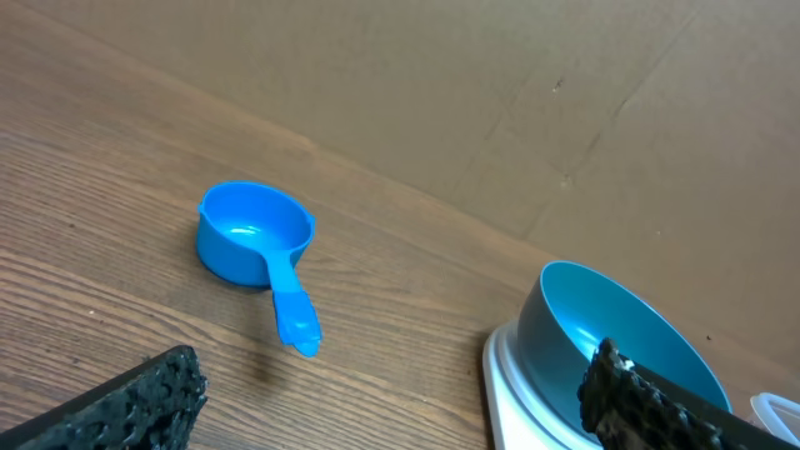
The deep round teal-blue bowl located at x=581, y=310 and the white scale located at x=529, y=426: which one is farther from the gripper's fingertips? deep round teal-blue bowl
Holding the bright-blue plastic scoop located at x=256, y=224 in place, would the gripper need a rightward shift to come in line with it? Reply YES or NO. NO
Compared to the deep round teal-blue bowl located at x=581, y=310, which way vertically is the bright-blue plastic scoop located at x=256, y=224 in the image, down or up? up
